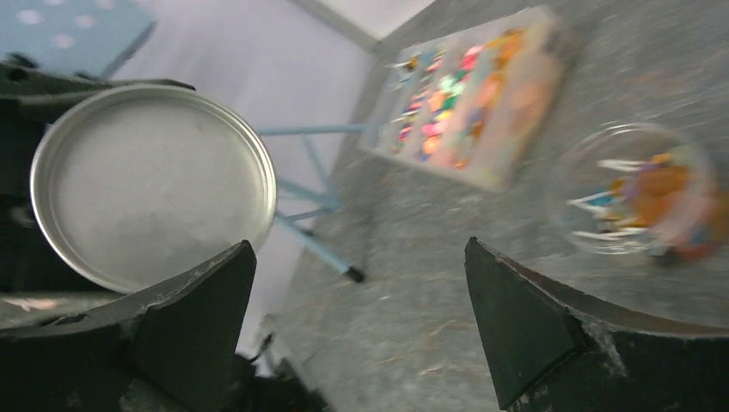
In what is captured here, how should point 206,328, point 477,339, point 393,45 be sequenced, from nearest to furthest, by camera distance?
point 206,328 < point 477,339 < point 393,45

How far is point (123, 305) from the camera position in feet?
0.274

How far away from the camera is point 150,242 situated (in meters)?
0.146

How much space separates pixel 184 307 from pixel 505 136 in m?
0.332

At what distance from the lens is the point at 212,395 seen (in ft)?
0.353

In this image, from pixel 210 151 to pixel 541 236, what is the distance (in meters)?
0.273

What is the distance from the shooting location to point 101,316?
0.248ft

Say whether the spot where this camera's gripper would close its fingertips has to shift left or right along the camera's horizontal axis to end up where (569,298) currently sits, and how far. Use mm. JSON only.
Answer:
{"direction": "right", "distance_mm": 50}

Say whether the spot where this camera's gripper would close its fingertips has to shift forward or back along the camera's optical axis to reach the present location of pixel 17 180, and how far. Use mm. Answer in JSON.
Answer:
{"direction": "forward", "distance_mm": 28}

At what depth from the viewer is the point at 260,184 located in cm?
16.7

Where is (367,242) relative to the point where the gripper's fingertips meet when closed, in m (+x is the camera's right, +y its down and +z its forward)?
(0.009, 0.038, 0.426)

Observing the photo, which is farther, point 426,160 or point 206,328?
point 426,160

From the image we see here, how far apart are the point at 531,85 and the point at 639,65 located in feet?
0.270

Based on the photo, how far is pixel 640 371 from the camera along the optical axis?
0.055 meters

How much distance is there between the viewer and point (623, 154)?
0.919 ft

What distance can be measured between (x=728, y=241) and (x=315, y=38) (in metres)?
0.861

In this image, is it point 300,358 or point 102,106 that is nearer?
point 102,106

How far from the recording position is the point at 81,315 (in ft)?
0.253

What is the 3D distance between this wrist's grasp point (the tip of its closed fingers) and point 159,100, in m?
0.102

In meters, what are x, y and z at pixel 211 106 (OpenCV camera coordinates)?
(-0.064, -0.043, 0.158)

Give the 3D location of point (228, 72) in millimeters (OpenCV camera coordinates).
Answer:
(-293, -294, 806)

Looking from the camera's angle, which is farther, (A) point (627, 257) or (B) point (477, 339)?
(B) point (477, 339)

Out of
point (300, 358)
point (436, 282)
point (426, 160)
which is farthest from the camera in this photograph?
point (300, 358)

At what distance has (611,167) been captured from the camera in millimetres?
258

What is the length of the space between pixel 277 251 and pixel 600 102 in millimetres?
705

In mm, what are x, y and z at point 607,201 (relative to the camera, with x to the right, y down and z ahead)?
(169, -4, 254)

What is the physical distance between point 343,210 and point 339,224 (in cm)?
2.7
